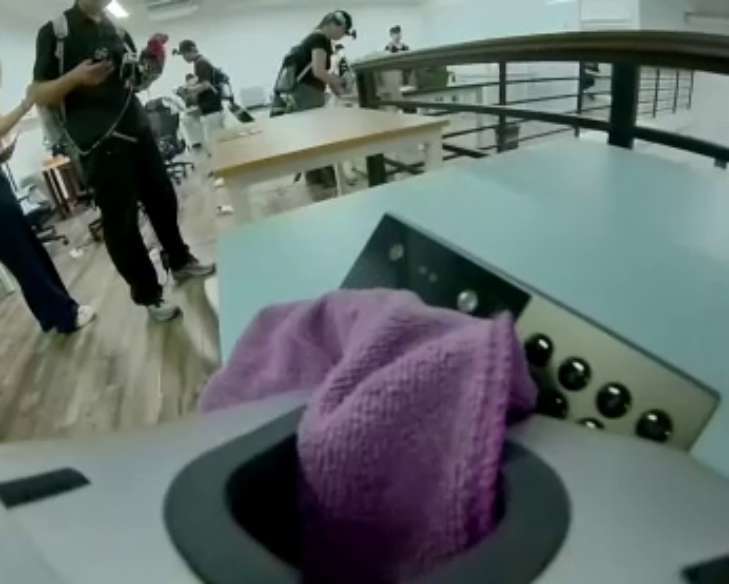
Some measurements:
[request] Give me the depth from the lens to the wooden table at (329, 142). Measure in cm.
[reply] 88.8 cm
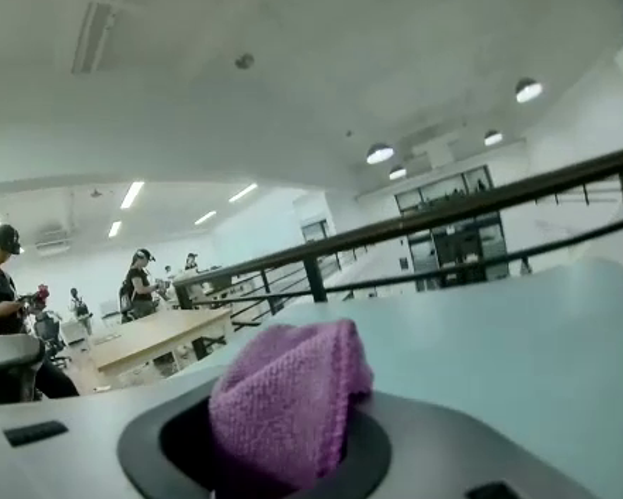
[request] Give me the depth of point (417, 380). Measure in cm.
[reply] 33.4 cm
